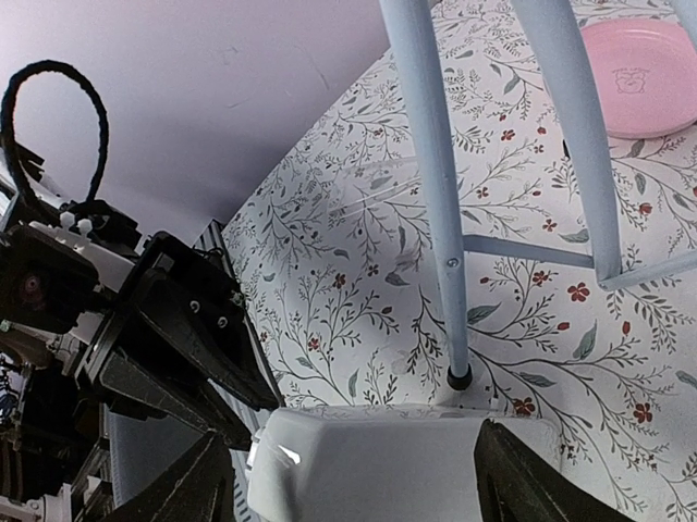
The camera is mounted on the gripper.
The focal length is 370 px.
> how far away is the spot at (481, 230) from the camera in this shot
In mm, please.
333 mm
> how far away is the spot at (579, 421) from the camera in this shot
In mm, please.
204 mm
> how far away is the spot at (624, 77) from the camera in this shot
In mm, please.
285 mm
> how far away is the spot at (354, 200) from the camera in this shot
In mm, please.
475 mm
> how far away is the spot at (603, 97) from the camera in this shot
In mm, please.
295 mm
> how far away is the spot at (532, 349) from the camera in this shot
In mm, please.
252 mm
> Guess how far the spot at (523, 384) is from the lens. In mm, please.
243 mm
